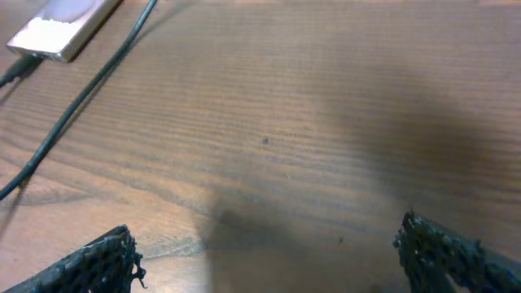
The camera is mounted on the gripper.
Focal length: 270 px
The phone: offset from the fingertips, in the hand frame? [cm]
18 centimeters left, then 6 centimeters up, then 17 centimeters forward
